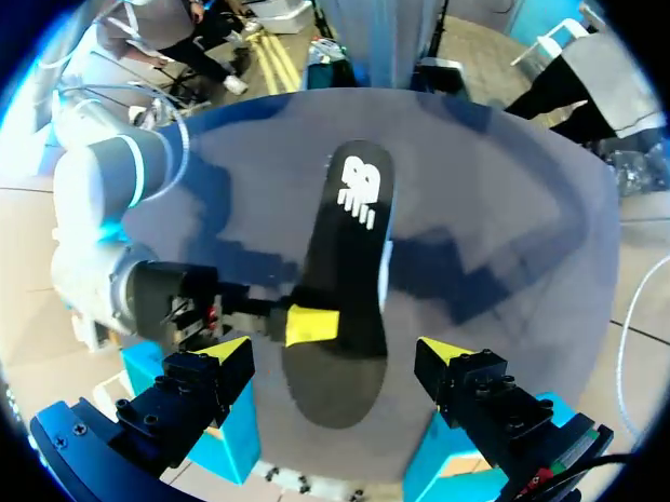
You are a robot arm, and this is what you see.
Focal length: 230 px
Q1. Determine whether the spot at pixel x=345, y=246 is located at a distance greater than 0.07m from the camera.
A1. Yep

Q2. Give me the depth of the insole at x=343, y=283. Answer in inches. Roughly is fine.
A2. It's 7in away.

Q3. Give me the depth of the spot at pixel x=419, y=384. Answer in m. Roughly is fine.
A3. Roughly 0.37m.

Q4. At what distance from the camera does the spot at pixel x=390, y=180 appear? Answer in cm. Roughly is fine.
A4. Close to 18cm.

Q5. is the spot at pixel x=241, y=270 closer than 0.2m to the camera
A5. Nope

